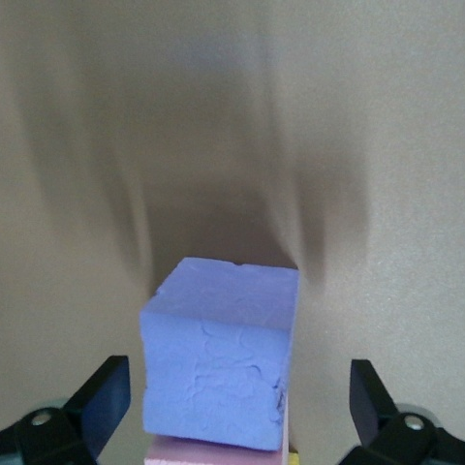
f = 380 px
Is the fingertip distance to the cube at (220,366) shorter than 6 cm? yes
